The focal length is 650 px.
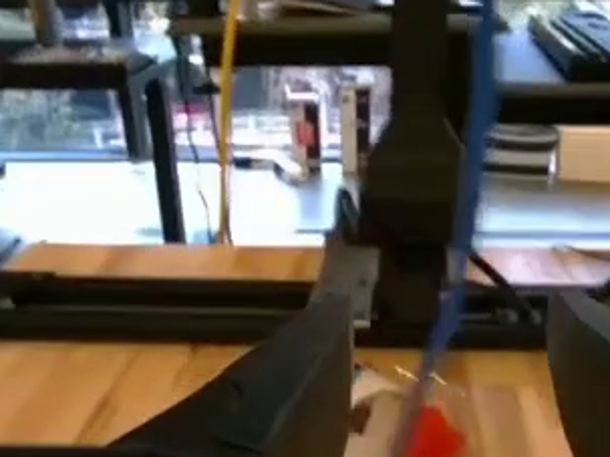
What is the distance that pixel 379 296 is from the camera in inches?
20.40

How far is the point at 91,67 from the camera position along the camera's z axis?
1675 mm

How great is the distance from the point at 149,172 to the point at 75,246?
2.694m

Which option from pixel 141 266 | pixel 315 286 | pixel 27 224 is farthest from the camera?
pixel 27 224

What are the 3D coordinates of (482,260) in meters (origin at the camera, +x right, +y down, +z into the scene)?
(0.155, 0.028, 0.557)

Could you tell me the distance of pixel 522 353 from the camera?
0.492 m

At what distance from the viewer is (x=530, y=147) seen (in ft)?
9.309

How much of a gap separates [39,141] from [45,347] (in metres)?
3.180

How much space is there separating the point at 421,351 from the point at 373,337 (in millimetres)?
39

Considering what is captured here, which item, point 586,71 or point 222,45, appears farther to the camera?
point 222,45

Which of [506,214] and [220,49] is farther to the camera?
[506,214]

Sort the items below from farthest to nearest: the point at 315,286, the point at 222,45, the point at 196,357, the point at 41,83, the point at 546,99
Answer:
the point at 41,83 → the point at 222,45 → the point at 546,99 → the point at 315,286 → the point at 196,357

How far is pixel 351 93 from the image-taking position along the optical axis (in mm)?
3042

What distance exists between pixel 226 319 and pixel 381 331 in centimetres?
12.7

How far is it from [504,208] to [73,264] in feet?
7.338

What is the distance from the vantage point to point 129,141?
11.242 feet

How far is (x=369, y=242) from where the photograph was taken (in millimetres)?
491

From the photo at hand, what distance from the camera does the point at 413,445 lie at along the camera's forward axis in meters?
0.366

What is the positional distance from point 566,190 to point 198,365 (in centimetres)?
261.3

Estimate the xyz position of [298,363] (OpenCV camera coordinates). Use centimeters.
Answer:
(0.0, 1.5, 7.6)

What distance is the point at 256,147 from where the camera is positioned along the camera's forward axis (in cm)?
338.2

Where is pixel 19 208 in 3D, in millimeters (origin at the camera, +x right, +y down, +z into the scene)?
(-1239, -91, 2990)
